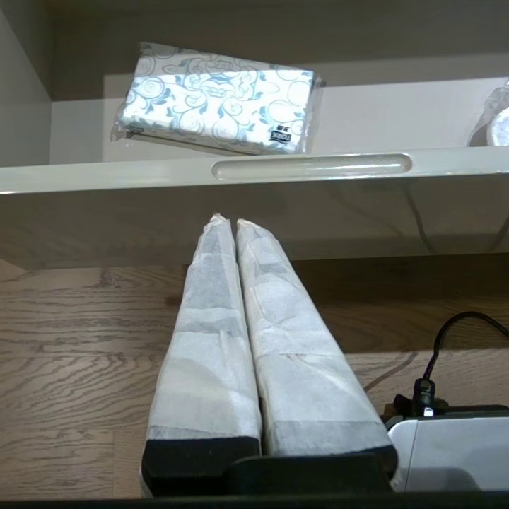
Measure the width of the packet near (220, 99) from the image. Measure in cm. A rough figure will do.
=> 10 cm or so.
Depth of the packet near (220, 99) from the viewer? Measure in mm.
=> It's about 492 mm away.
